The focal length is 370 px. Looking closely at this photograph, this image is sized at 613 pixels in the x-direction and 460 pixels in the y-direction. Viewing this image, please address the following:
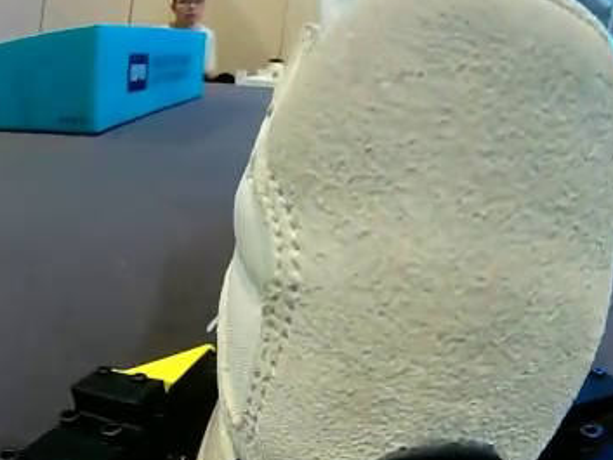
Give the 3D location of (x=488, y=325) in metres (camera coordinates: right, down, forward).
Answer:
(0.023, 0.013, 0.042)

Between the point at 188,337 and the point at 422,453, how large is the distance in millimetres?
122

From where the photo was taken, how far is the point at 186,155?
36.1 cm

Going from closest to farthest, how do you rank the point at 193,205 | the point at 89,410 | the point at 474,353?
the point at 474,353
the point at 89,410
the point at 193,205

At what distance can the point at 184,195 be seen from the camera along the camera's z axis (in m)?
0.27

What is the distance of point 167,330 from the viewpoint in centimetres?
14.7

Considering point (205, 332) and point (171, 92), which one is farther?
point (171, 92)

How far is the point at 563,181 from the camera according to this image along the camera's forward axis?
39mm

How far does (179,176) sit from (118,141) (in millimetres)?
148

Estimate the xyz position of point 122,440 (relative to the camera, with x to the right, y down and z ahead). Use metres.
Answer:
(-0.039, 0.042, 0.059)

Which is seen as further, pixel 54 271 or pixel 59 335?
pixel 54 271

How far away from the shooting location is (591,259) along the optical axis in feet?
0.14

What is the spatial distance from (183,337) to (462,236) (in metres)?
0.13

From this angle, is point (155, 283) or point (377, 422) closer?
point (377, 422)

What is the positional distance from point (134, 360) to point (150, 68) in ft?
1.66

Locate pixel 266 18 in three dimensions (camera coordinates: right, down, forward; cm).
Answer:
(-30.8, -141.3, 217.3)

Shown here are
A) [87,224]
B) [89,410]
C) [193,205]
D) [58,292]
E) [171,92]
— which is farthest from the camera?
[171,92]

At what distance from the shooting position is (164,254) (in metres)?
0.20

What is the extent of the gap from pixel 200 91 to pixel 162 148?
0.40 meters

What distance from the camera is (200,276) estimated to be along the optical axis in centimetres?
18.3

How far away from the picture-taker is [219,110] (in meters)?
0.59

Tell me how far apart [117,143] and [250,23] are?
2257 millimetres

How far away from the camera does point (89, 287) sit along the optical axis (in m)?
0.16
